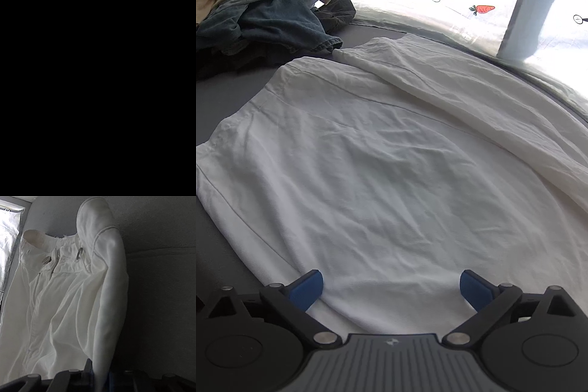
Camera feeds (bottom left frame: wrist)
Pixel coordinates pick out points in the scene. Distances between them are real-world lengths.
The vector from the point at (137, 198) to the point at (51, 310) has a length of 17 cm.
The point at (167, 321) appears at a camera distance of 12 cm.
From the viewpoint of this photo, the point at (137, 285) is 15 cm away.
